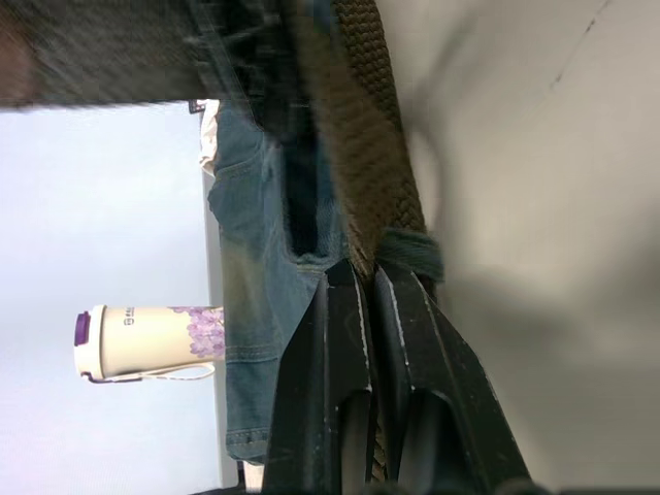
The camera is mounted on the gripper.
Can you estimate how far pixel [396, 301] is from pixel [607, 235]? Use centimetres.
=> Around 5.9 centimeters
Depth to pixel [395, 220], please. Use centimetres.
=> Around 11.6 centimeters
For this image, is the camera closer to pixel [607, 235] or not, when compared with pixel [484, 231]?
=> Yep
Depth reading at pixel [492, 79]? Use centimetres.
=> Around 12.9 centimeters
